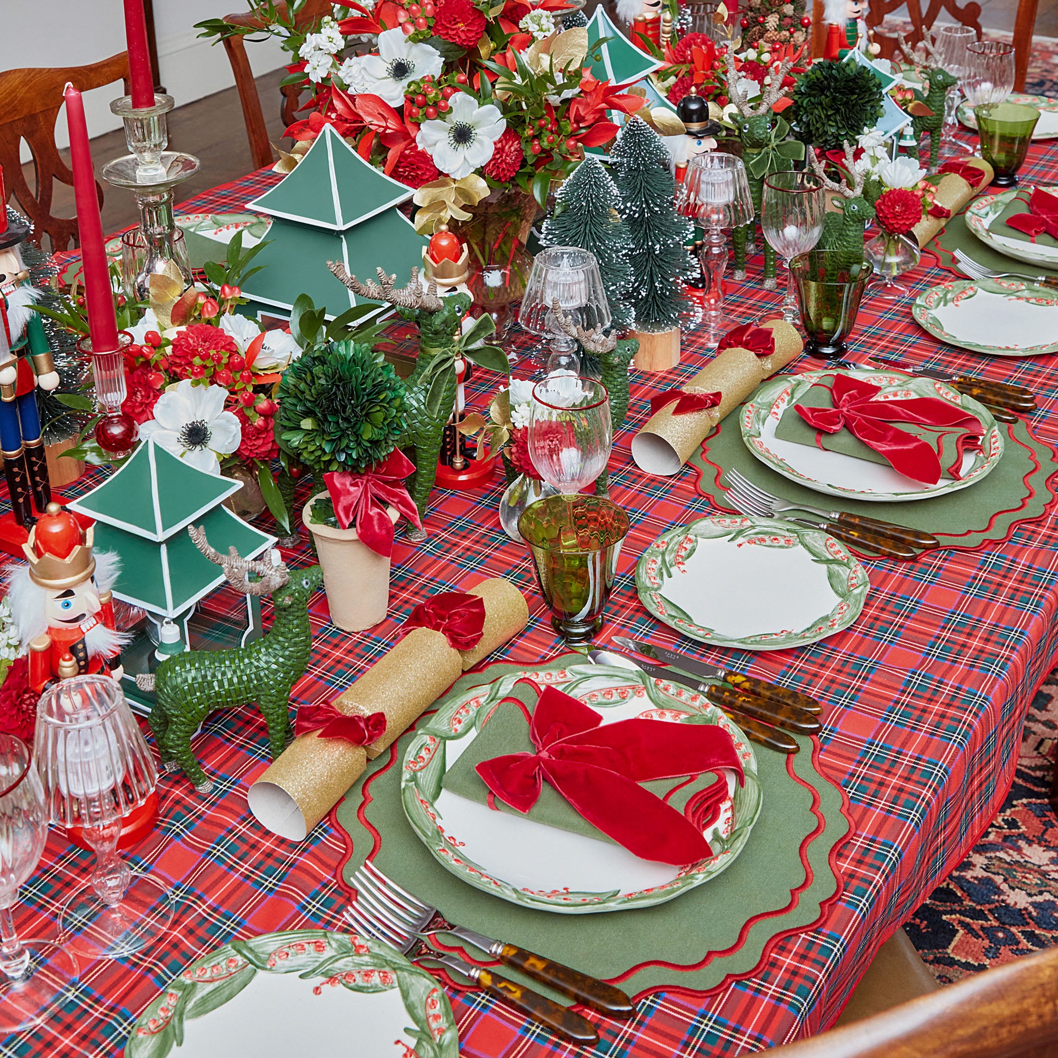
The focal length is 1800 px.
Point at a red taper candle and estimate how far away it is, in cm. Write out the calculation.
Pixel: (90, 229)
Endpoints: (66, 81), (105, 350)
Apparent size = sqrt((105 - 66)^2 + (350 - 81)^2) = 272 px
True size ≈ 22.1 cm
Depth = focal length * true size / apparent size = 1800 * 22.1 / 272 = 146.2 cm
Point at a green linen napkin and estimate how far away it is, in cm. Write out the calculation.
Pixel: (549, 799)
Endpoints: (460, 754), (684, 805)
Apparent size = sqrt((684 - 460)^2 + (805 - 754)^2) = 230 px
True size ≈ 18.0 cm
Depth = focal length * true size / apparent size = 1800 * 18.0 / 230 = 140.9 cm
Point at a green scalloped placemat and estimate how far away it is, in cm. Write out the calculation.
Pixel: (651, 933)
Endpoints: (347, 861), (838, 891)
Apparent size = sqrt((838 - 347)^2 + (891 - 861)^2) = 492 px
True size ≈ 36.3 cm
Depth = focal length * true size / apparent size = 1800 * 36.3 / 492 = 132.8 cm
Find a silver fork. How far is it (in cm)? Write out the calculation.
Pixel: (425, 921)
Endpoints: (357, 896), (630, 1014)
Apparent size = sqrt((630 - 357)^2 + (1014 - 896)^2) = 297 px
True size ≈ 21.7 cm
Depth = focal length * true size / apparent size = 1800 * 21.7 / 297 = 131.5 cm
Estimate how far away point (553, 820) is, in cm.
137.4
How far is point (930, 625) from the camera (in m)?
1.60
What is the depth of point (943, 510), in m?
1.76
